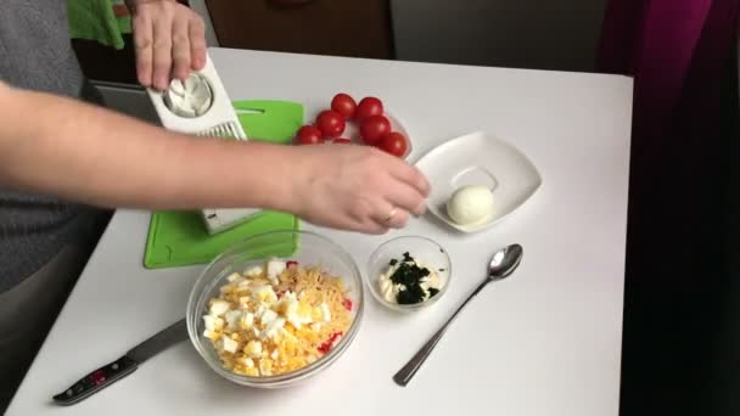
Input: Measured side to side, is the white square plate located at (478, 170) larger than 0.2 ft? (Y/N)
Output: Y
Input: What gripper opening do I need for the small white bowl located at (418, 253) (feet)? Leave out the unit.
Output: 0.3
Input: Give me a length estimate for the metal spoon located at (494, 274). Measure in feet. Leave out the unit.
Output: 0.7
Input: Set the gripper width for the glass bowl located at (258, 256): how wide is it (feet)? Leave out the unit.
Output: 0.7
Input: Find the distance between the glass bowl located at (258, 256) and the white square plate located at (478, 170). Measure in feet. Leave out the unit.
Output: 0.9
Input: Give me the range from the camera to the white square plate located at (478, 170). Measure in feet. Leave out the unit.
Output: 4.2
